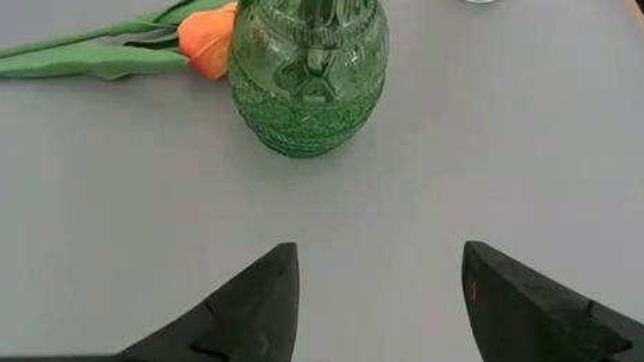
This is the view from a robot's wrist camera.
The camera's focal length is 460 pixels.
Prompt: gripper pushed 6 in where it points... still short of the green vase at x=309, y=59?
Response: Nope

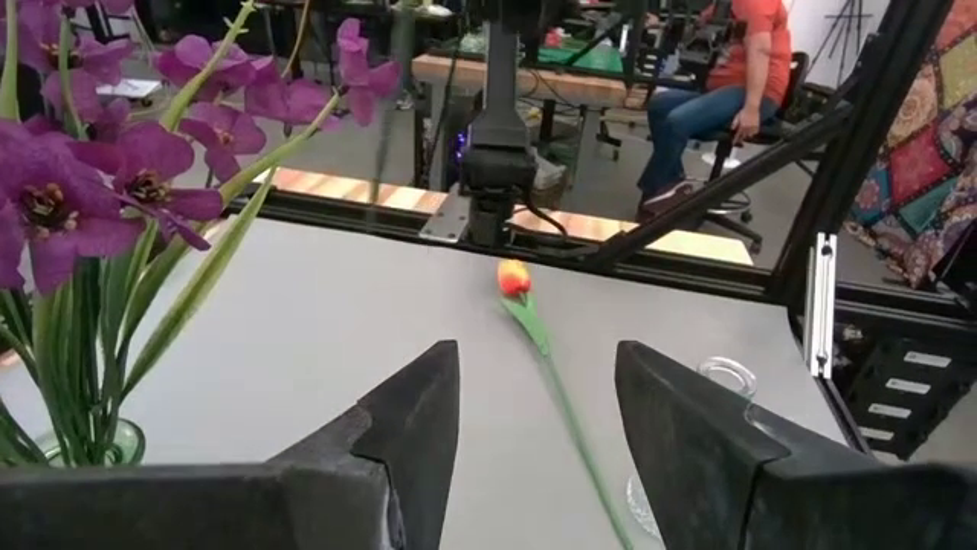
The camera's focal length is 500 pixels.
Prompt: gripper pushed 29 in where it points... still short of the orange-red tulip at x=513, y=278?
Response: Nope

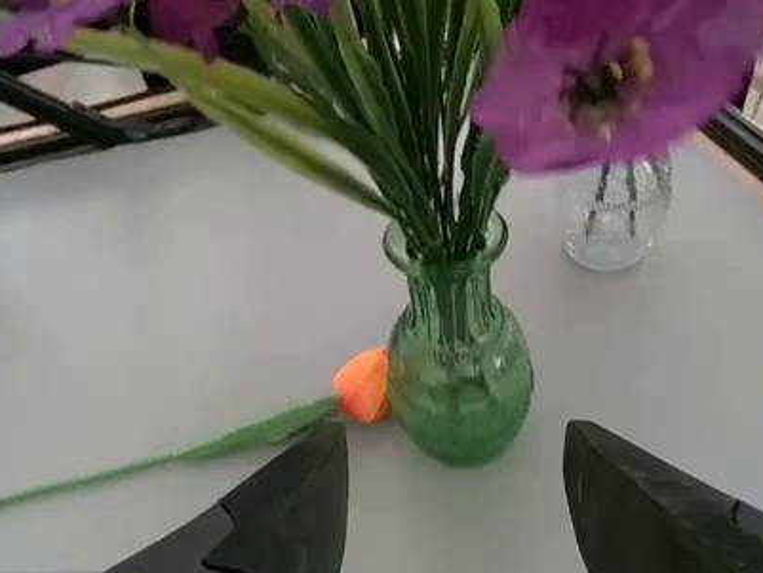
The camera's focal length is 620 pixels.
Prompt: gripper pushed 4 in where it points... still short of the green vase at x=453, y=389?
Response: Yep

